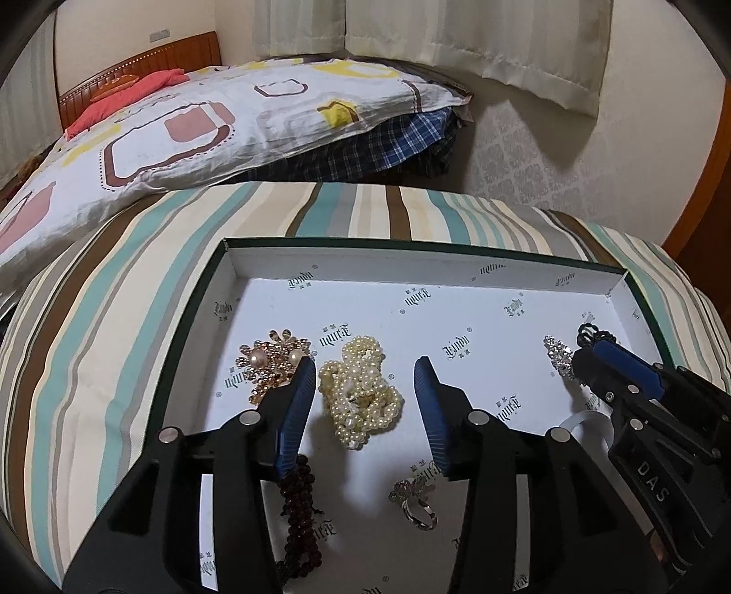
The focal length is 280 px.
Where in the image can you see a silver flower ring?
(413, 500)

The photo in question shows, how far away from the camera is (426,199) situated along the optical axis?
295 millimetres

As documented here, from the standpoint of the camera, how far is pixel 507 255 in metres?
0.17

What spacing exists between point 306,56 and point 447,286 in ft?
4.09

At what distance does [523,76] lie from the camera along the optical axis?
467 mm

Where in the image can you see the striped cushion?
(114, 320)

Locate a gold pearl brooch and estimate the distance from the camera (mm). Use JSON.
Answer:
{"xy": [270, 360], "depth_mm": 135}

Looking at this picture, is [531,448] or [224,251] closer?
[531,448]

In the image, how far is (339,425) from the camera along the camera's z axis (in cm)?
12.2

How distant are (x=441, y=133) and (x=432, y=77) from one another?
1.022ft

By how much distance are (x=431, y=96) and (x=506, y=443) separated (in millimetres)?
785

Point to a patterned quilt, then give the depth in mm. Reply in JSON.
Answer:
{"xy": [205, 114], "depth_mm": 394}

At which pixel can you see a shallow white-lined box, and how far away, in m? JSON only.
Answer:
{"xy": [457, 262], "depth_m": 0.175}

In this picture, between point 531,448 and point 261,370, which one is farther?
point 261,370

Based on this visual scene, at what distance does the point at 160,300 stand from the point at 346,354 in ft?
0.48

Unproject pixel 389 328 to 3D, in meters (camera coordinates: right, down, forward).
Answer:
(0.013, 0.020, 0.166)

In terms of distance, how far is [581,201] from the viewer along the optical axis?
0.60 meters

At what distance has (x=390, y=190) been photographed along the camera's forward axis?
12.18 inches

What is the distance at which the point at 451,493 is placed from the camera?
0.11m

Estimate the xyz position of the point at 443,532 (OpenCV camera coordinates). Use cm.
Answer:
(3.6, 11.2, 9.4)

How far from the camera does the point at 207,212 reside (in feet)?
0.82

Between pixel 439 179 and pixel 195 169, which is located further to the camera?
pixel 439 179
